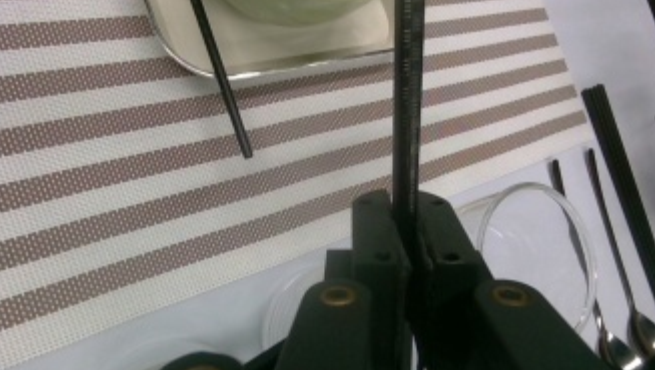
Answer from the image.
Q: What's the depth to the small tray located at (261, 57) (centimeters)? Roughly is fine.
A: 24 cm.
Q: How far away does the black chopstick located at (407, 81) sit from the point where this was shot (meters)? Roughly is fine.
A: It's 0.09 m away.
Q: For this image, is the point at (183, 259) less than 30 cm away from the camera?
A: Yes.
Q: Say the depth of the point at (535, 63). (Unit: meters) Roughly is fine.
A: 0.34 m, roughly.
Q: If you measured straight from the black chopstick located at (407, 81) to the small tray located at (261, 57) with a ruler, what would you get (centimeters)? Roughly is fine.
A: It comes to 17 cm.
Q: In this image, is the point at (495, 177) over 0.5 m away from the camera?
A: No.
